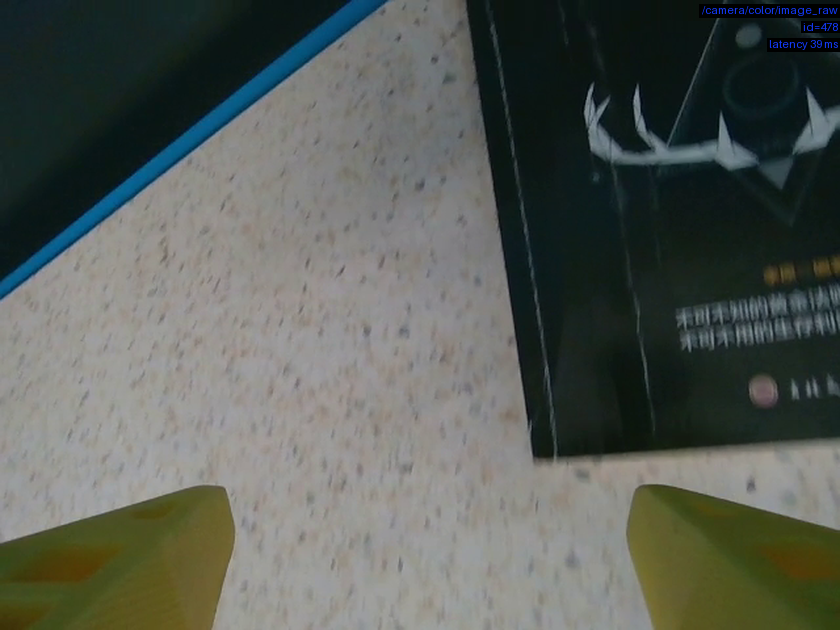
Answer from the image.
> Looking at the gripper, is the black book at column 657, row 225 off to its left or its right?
From what I can see, right.
